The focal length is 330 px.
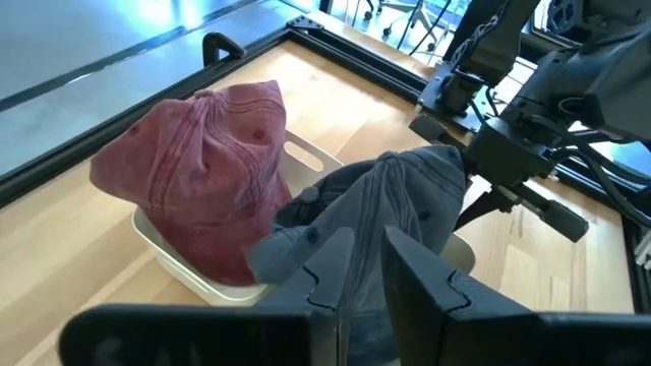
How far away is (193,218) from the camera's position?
287 millimetres

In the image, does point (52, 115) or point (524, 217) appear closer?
point (524, 217)

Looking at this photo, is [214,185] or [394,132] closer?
[214,185]

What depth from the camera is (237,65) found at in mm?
604

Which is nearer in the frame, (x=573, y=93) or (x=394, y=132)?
(x=573, y=93)

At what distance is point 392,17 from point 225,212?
3.154m

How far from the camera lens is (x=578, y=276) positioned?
18.92 inches

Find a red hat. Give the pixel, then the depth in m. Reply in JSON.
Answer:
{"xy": [203, 173], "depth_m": 0.269}

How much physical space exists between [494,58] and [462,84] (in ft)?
0.222

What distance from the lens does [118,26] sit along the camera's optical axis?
6.618 feet

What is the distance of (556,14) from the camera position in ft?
0.954

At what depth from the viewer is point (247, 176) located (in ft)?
0.933

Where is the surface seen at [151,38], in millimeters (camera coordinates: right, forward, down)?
(-1111, 2040, -925)

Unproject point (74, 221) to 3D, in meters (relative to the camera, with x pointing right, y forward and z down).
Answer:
(-0.272, 0.349, 0.038)

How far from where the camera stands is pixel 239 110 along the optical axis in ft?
1.048

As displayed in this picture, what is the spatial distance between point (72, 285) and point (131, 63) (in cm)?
203.8

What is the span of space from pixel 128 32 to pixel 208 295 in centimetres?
229.7

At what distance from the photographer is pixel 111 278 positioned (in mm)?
324
